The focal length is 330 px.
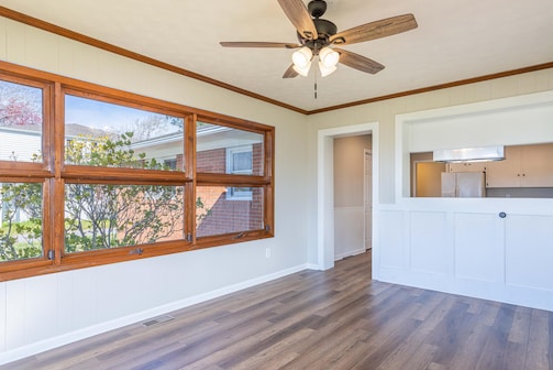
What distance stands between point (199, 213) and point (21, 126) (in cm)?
177

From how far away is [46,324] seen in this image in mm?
2611

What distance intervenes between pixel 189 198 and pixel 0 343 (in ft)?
6.21

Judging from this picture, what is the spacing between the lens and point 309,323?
307 centimetres

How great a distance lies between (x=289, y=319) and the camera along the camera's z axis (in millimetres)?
3155

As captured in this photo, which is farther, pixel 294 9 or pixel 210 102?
pixel 210 102

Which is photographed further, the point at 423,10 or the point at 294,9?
the point at 423,10

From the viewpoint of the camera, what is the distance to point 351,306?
349 cm

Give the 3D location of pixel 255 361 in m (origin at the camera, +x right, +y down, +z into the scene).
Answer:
(-0.15, 1.30, 2.39)

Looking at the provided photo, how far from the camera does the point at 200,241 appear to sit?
370 centimetres

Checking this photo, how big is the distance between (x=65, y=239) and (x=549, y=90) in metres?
4.83

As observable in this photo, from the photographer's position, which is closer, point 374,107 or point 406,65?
point 406,65

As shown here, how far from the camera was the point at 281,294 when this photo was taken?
12.8ft

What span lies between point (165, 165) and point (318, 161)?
8.18 ft

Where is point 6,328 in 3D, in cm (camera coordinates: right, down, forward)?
(-199, 106, 243)

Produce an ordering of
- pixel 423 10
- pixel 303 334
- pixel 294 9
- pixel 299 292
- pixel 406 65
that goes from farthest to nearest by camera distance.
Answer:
pixel 299 292, pixel 406 65, pixel 303 334, pixel 423 10, pixel 294 9

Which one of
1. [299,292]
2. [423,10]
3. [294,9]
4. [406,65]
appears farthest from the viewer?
[299,292]

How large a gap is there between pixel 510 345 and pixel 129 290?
3.35 metres

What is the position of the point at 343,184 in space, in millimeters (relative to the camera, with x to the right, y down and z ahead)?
(1255, -8, 6060)

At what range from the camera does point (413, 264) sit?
13.8 feet

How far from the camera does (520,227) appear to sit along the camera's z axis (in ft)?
11.4

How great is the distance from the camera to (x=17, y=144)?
2536mm

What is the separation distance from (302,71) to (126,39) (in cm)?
162
